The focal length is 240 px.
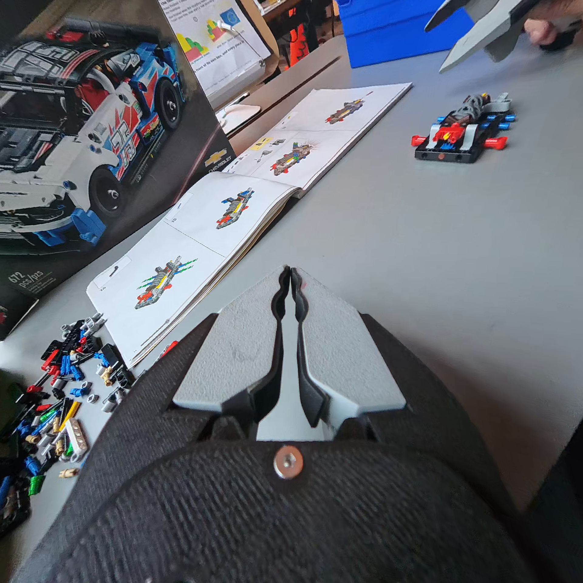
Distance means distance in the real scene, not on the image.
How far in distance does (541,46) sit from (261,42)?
43.9cm

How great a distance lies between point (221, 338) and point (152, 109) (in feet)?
1.296

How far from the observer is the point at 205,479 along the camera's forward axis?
0.047m

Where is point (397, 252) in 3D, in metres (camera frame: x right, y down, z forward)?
(0.089, -0.033, 0.205)

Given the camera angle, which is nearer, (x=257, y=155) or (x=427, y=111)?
(x=427, y=111)

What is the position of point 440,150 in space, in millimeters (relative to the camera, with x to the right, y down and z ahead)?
(149, -142, 245)

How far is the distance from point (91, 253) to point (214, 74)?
1.230 feet

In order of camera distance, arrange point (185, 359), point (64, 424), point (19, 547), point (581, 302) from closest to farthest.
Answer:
1. point (185, 359)
2. point (581, 302)
3. point (19, 547)
4. point (64, 424)

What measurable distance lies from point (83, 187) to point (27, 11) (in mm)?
164

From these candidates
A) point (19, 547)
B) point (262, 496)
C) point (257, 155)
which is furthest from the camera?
point (257, 155)

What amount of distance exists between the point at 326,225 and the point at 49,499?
1.040 ft

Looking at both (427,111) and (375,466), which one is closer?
(375,466)

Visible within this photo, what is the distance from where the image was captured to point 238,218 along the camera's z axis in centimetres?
30.1

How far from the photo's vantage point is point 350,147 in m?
0.325

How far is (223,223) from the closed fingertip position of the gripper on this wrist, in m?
0.193

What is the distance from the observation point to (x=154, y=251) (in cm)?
33.4

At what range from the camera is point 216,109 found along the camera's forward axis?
44.3 cm

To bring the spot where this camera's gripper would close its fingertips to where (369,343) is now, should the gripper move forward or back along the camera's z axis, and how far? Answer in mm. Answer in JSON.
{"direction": "back", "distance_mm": 69}

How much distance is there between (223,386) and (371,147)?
1.122ft

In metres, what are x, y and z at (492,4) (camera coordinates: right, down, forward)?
(0.236, -0.336, 0.286)

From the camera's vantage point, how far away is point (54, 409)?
22.5 cm

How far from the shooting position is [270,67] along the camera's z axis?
1.602 ft

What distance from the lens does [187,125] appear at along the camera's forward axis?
1.181 ft

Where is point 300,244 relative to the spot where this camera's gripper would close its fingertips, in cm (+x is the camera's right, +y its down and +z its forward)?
(1.0, -3.3, 9.8)

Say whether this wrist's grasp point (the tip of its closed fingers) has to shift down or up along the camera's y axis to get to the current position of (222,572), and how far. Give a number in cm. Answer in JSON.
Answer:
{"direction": "down", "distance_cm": 5.8}

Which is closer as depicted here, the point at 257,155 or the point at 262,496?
the point at 262,496

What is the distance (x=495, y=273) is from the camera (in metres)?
0.169
